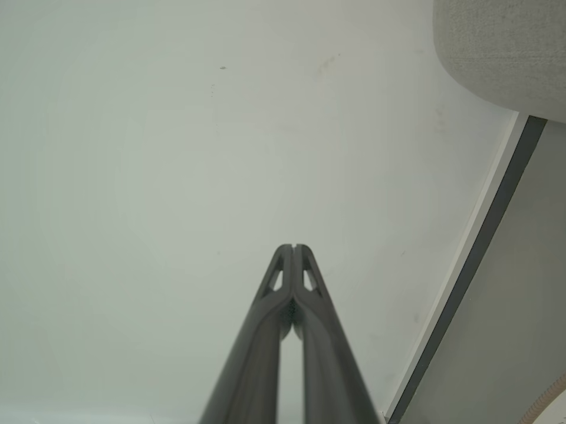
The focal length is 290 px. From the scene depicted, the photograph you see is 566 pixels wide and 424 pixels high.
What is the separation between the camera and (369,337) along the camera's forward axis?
0.731 meters

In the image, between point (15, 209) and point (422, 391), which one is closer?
point (15, 209)

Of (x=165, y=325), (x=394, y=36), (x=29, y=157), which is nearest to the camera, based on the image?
(x=394, y=36)

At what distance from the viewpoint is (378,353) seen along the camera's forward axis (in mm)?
756

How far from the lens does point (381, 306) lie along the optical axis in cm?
68.6

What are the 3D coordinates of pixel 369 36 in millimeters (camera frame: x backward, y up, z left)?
(-458, 275, -134)

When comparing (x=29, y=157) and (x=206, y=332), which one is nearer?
(x=29, y=157)

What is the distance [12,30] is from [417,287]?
0.898m

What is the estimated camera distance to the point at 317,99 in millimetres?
496

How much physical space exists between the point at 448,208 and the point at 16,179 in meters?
0.849

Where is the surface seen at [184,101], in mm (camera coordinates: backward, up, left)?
(-500, 185, 166)

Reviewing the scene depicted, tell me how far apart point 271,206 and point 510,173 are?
478mm

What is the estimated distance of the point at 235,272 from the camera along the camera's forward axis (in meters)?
0.645

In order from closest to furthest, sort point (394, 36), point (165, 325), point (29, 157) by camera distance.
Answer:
point (394, 36) → point (29, 157) → point (165, 325)

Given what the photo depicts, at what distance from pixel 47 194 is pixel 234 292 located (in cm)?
41.9

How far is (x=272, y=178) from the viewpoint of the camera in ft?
1.818

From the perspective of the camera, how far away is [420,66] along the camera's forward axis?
0.473 meters

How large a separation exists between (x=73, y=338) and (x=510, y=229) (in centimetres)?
107.9

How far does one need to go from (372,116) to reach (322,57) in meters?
0.128

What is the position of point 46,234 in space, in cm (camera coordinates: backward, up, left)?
(-59.8, -4.7, 49.3)

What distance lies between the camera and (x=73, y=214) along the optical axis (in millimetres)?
582

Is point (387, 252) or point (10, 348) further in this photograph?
point (10, 348)

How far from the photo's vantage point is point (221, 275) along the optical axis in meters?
0.648
